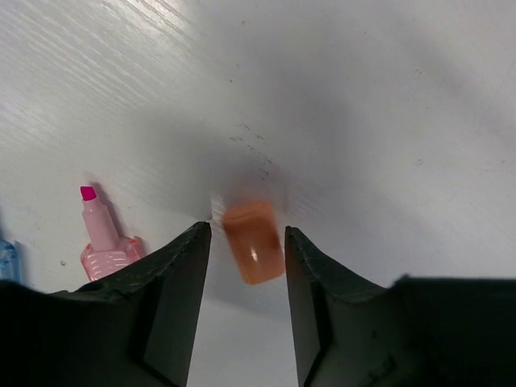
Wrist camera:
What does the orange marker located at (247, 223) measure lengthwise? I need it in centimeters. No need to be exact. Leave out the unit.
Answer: 4
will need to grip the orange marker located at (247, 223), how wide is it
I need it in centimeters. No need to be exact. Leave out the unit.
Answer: 2
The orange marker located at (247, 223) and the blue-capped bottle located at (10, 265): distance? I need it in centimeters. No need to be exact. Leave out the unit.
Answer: 12
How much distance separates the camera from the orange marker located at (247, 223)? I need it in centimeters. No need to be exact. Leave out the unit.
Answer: 14
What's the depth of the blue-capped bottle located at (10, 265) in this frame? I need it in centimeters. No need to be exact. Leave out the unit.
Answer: 15
